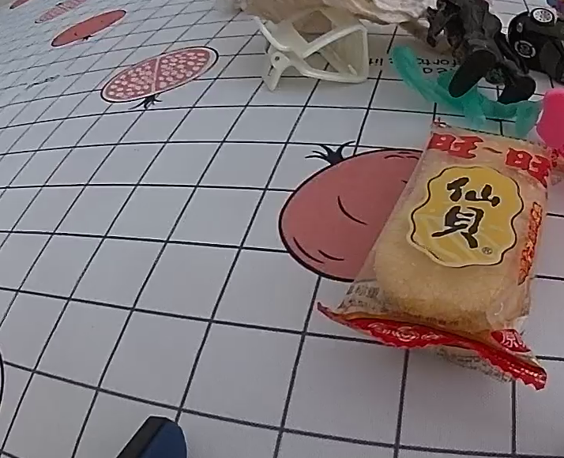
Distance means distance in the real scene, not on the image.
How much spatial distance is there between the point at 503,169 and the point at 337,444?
0.090 m

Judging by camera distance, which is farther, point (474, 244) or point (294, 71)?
point (294, 71)

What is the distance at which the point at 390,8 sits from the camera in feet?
0.636

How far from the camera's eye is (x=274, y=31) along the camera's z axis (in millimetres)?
224

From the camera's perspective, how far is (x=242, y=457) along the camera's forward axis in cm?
11.1

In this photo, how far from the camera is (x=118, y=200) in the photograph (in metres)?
0.194

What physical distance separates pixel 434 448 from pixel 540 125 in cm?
13.6

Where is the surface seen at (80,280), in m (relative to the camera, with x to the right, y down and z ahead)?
(-0.074, 0.016, 0.165)

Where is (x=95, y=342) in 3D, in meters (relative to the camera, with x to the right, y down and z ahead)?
(-0.061, 0.034, 0.145)

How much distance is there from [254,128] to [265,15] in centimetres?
7.3

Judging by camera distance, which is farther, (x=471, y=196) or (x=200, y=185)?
(x=200, y=185)

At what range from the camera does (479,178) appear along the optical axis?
0.424ft

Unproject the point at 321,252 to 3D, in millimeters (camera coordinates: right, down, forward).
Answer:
(13, 7, 154)

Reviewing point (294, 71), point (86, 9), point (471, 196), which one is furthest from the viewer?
point (86, 9)

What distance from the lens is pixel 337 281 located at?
145 mm

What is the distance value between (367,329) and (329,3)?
0.161m

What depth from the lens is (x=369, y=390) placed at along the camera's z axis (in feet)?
0.386

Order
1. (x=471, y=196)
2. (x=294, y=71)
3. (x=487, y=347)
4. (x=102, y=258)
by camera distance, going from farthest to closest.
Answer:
(x=294, y=71), (x=102, y=258), (x=471, y=196), (x=487, y=347)

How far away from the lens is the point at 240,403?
12.2 centimetres

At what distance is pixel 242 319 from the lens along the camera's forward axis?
0.462 feet

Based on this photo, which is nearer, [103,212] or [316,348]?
[316,348]

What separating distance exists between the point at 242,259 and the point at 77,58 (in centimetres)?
26.8

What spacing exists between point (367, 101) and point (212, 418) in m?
0.153
